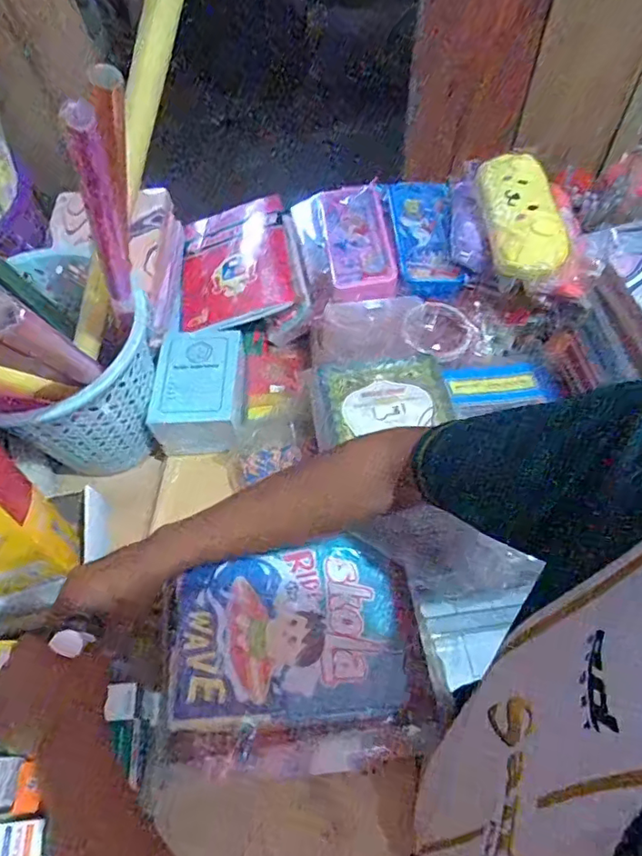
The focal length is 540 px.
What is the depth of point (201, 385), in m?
0.692
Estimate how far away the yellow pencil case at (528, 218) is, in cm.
68.9
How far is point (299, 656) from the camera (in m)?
0.499
